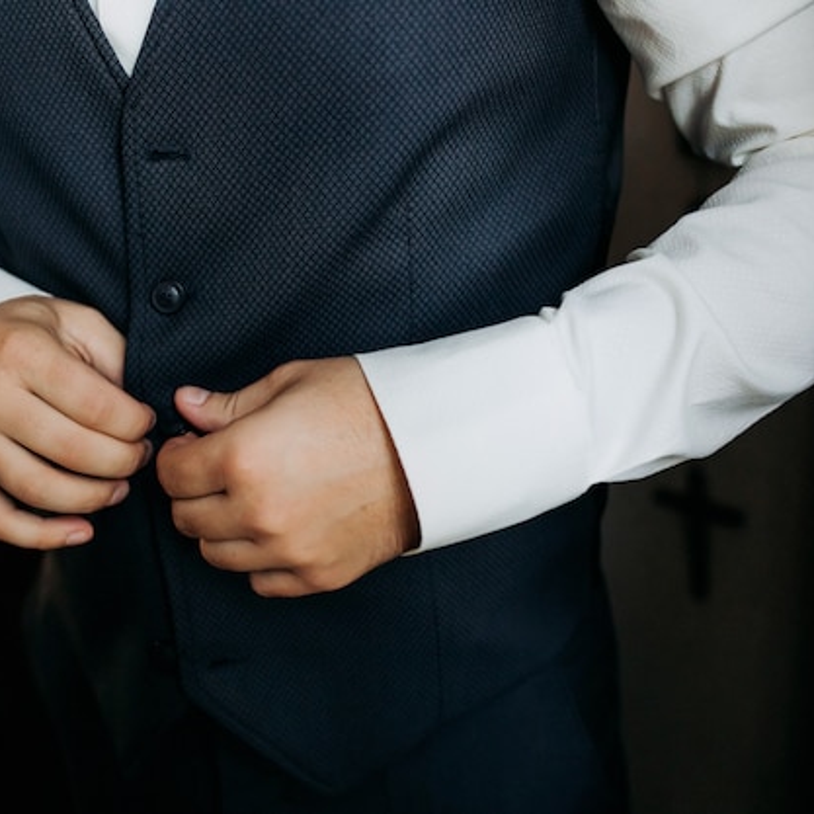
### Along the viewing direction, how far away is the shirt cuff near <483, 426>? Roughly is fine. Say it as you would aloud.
Seventy-seven centimetres

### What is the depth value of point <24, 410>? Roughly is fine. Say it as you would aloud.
Eighty-three centimetres

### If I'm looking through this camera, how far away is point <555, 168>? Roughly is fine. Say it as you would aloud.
Eighty-four centimetres

